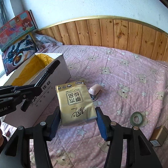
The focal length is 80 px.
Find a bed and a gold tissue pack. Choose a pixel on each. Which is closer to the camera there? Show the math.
Bed: at (136, 82), depth ≈ 26.3 cm
Gold tissue pack: at (76, 102), depth ≈ 11.6 cm
Comparison: 11.6 < 26.3
Closer to the camera: gold tissue pack
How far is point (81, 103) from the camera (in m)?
0.114
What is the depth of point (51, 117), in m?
0.089
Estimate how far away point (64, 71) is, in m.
0.308
